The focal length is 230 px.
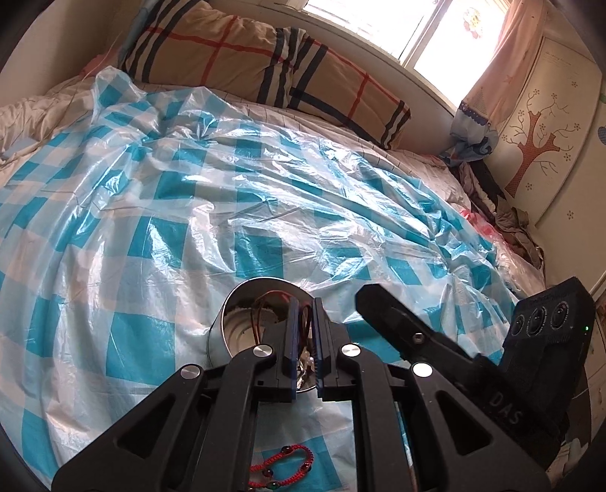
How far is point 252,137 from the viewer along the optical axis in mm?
506

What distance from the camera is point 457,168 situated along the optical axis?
110.7 centimetres

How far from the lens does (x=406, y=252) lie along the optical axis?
382mm

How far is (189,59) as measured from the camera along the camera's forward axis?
501 mm

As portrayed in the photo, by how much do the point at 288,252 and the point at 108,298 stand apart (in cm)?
19.9

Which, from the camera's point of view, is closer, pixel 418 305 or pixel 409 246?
pixel 418 305

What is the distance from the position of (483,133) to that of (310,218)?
1300 mm

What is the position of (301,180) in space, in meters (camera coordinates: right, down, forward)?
(0.001, -0.127, 0.438)

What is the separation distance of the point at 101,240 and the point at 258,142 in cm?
41.1

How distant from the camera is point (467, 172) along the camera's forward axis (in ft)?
3.446

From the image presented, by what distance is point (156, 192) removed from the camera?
25.8 centimetres

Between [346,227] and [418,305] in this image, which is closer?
[418,305]

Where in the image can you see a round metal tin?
[227, 321]

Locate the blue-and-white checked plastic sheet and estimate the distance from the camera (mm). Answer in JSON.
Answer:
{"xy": [189, 189], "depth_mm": 278}

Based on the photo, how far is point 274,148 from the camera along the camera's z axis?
1.648 feet

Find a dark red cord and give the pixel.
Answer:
[254,320]

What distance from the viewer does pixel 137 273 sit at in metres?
0.171

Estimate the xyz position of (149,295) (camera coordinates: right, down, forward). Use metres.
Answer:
(-0.129, 0.041, 0.166)

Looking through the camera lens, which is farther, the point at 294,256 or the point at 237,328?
the point at 294,256

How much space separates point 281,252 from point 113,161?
11.86 inches

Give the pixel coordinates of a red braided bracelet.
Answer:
(288, 466)
